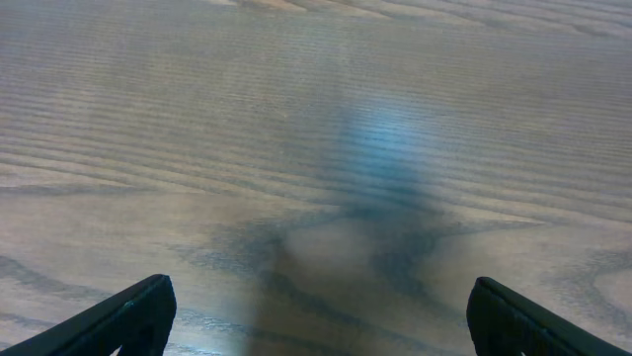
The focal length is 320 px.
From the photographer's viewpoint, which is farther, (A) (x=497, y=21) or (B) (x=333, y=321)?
(A) (x=497, y=21)

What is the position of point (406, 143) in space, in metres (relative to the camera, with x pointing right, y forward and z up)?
(0.063, 0.229, 0.025)

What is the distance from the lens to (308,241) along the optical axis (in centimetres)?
19.9

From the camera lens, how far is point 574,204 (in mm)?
212

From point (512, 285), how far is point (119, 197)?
0.251 meters

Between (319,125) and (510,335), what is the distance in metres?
0.182

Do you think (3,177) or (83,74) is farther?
(83,74)

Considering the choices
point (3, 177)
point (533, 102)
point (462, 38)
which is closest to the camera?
point (3, 177)

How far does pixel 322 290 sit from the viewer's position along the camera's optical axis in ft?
0.615

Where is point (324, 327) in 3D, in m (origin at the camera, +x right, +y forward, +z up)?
(0.004, 0.179, -0.084)

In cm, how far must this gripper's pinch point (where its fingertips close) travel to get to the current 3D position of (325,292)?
9.7

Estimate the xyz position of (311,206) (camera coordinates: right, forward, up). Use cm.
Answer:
(-0.4, 20.8, -1.8)

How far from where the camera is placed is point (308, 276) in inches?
7.49

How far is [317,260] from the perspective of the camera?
194mm

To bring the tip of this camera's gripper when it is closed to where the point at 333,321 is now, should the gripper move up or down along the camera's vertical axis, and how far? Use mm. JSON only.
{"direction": "down", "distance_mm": 47}

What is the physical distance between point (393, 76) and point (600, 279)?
0.625 ft

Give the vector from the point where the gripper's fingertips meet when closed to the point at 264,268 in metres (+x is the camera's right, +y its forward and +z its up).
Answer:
(-0.031, 0.097, -0.020)

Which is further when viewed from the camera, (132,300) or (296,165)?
(296,165)

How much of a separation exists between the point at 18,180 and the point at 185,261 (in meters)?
0.131

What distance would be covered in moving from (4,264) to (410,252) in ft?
0.800

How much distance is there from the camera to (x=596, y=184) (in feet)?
0.715

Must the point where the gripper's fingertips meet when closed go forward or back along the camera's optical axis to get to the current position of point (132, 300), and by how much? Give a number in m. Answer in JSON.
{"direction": "back", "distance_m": 0.019}

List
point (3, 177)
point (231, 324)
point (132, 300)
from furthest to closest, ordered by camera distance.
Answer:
point (3, 177), point (231, 324), point (132, 300)

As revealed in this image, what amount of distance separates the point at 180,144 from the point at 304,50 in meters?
0.125

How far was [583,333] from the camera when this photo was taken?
61 millimetres

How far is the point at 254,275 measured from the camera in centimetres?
19.0

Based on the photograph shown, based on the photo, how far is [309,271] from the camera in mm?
191
